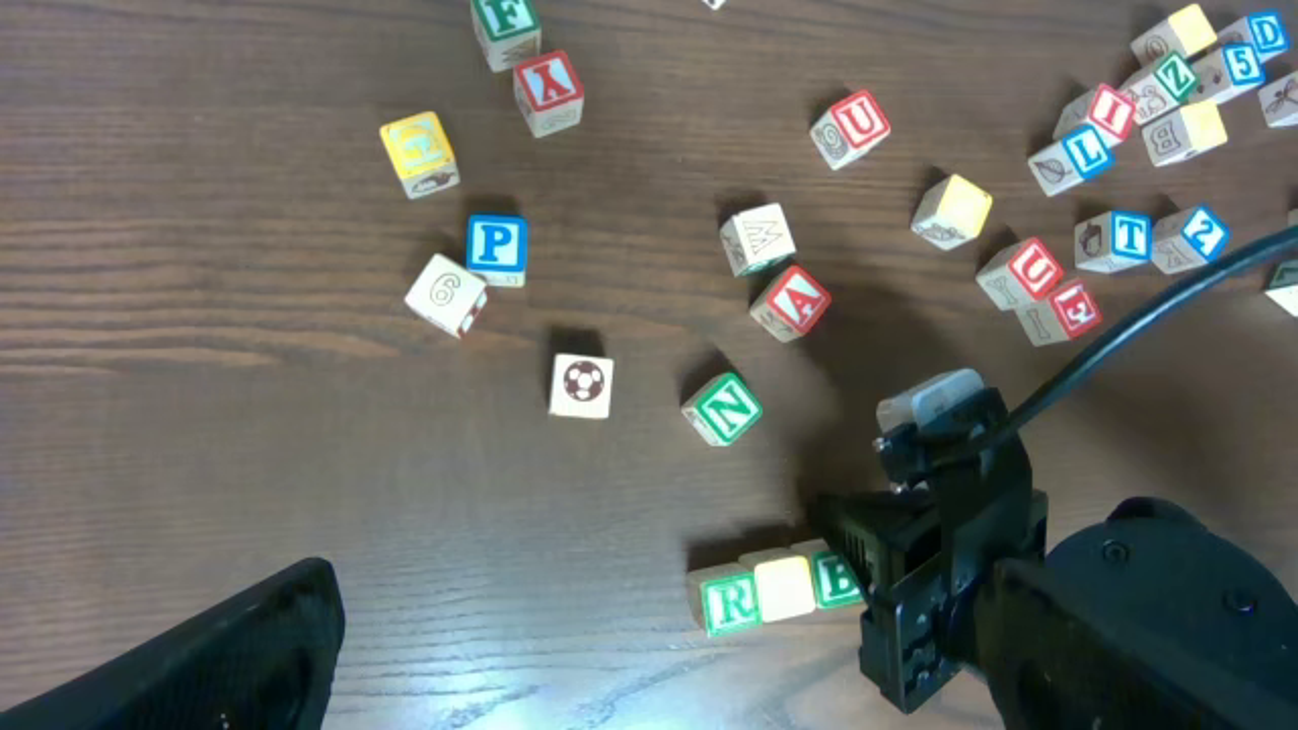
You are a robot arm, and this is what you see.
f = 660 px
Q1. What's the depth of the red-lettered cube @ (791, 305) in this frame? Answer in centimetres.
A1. 36.7 centimeters

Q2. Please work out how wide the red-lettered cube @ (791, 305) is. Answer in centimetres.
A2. 3.7 centimeters

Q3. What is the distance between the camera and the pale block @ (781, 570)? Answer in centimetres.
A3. 34.5 centimeters

